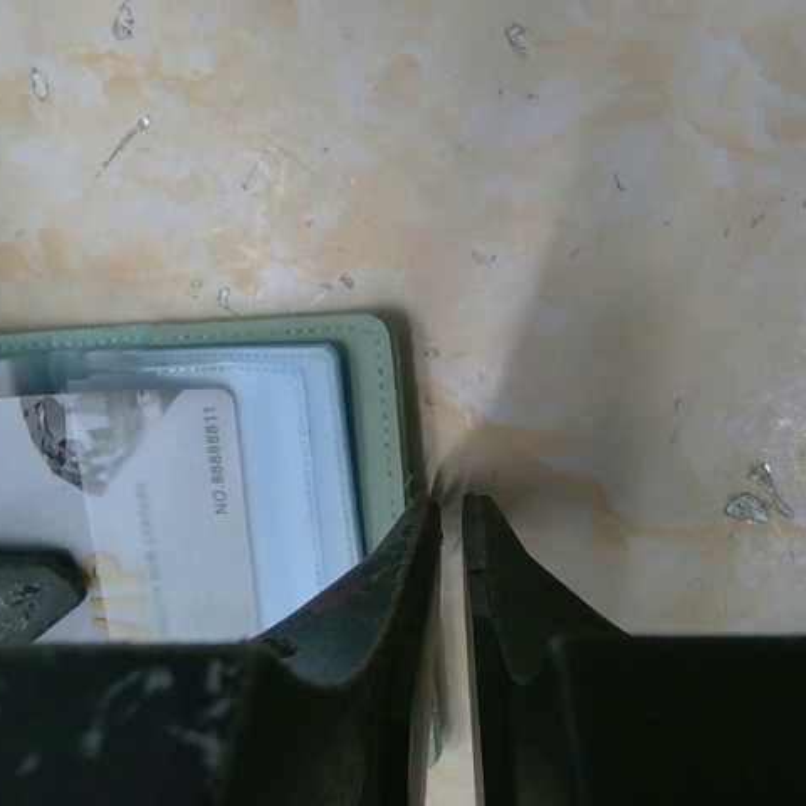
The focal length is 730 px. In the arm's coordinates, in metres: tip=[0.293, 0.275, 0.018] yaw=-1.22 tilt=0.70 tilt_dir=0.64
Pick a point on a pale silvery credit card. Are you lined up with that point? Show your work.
Pale silvery credit card: pixel (103, 469)
Going straight down, the gripper lands at: (457, 501)
Error right in the picture ≈ -0.074 m
Error up in the picture ≈ 0.006 m
Picture right, in the arm's axes = (cos(yaw), sin(yaw)) = (cos(-1.22), sin(-1.22)) = (0.344, -0.939)
Picture up, in the arm's axes = (-sin(yaw), cos(yaw)) = (0.939, 0.344)
Move = error right × picture right + error up × picture up = -0.074 × (0.344, -0.939) + 0.006 × (0.939, 0.344) = (-0.020, 0.072) m
New position = tip + move = (0.293, 0.275) + (-0.020, 0.072) = (0.273, 0.347) m
Length of the move = √((-0.020)² + 0.072²) = 0.075 m
Lined up (within 0.02 m)? 0.075 ≥ 0.02, so no
